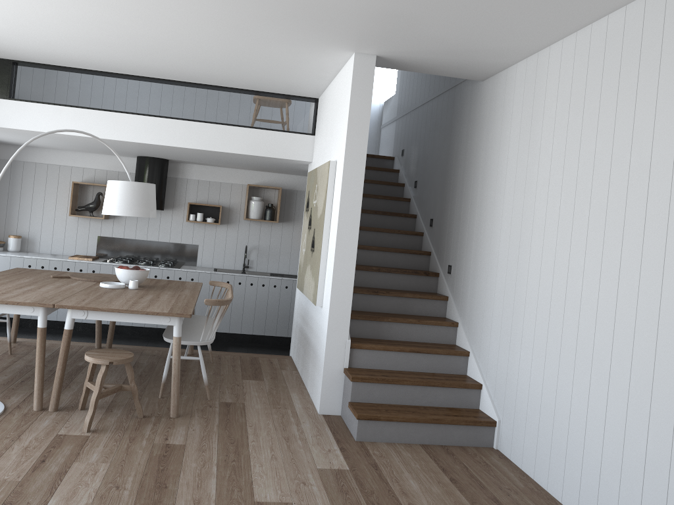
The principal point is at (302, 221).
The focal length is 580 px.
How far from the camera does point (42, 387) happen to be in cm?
405

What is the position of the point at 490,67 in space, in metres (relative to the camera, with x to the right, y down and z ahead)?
(1.48, -1.22, 4.60)

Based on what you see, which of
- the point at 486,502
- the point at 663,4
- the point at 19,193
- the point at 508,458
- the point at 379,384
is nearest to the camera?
the point at 663,4

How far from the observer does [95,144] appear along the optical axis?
21.8 ft

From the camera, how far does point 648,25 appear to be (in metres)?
3.04

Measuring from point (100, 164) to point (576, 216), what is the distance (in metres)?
6.22

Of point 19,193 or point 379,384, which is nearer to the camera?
point 379,384

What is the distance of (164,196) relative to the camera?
7697 mm

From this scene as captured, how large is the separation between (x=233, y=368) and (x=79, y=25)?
3.35 metres

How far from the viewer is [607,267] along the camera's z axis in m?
3.17

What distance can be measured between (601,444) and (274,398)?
2545 millimetres

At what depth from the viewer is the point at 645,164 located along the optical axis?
2.95 meters

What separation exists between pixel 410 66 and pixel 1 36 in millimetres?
3541

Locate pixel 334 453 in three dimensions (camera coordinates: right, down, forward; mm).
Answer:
(208, 1509, 3779)

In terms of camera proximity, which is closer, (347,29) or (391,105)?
(347,29)

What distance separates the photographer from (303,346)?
5.63 metres

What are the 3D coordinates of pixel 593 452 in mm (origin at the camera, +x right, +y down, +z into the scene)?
(1564, 1243, 3130)

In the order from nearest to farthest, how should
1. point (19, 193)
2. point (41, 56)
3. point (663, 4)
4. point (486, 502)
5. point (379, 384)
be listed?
point (663, 4) → point (486, 502) → point (379, 384) → point (41, 56) → point (19, 193)

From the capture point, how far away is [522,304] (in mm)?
4010

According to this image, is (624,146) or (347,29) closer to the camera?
(624,146)

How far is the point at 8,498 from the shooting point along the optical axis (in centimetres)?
282

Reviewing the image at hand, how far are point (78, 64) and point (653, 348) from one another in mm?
5440

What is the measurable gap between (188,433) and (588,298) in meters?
2.64
